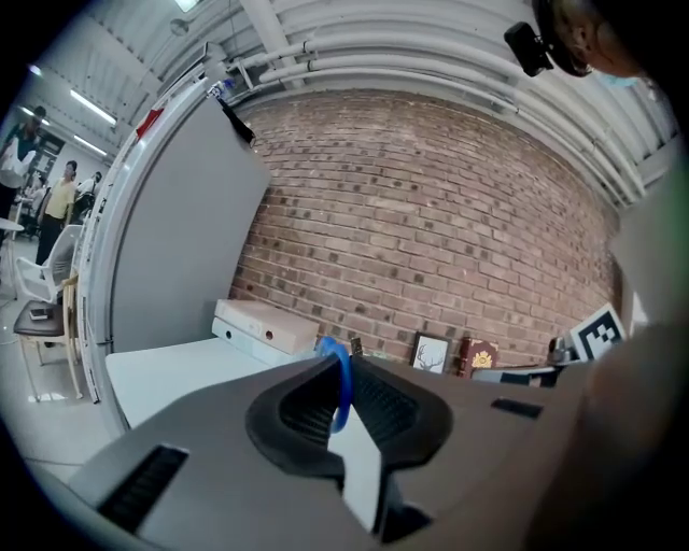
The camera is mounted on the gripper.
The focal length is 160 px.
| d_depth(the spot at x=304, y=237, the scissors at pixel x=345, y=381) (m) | 0.631 |
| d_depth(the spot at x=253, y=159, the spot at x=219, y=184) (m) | 0.108 |
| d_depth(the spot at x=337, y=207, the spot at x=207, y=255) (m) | 0.206 |
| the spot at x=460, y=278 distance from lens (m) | 0.594 |
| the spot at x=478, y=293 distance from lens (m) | 0.571 |
